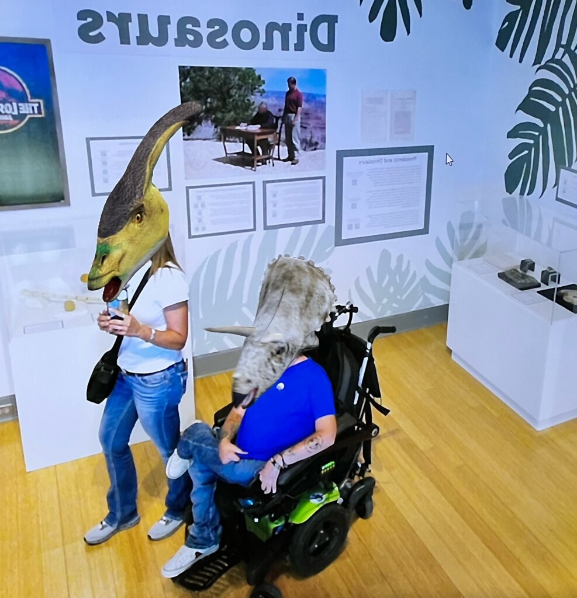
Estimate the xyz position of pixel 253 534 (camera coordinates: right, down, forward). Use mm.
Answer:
(-121, 811, 2256)

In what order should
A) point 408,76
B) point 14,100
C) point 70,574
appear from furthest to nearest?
1. point 408,76
2. point 14,100
3. point 70,574

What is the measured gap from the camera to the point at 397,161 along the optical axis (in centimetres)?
377

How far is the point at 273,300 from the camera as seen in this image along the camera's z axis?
6.22ft

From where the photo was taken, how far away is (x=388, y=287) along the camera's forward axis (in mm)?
4078

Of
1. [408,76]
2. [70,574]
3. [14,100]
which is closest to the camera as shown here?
[70,574]

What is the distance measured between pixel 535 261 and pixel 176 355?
1981mm

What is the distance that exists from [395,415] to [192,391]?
3.40 feet

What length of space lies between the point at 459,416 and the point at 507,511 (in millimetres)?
691

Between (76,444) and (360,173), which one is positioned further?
(360,173)

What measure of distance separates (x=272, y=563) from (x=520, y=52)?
2.97 m

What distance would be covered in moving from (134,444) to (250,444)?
1.19m

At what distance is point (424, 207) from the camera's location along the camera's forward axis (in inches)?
156

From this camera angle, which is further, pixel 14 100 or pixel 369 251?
pixel 369 251

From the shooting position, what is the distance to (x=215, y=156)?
3.30 meters

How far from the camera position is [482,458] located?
119 inches

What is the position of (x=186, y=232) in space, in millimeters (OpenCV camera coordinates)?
(-528, -343, 3379)

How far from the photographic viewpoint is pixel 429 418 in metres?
3.30

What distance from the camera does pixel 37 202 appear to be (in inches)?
118

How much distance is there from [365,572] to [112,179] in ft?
6.78

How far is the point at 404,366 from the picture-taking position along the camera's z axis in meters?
3.80

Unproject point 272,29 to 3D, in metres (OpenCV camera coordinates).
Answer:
(-0.08, -1.32, 3.21)

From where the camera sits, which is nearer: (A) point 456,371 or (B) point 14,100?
(B) point 14,100
